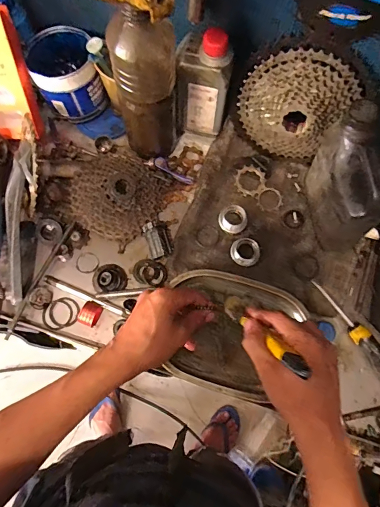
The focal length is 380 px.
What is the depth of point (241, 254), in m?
0.56
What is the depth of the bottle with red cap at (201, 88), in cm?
54.8
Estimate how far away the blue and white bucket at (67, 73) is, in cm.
59.1
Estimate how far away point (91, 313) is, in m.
0.52
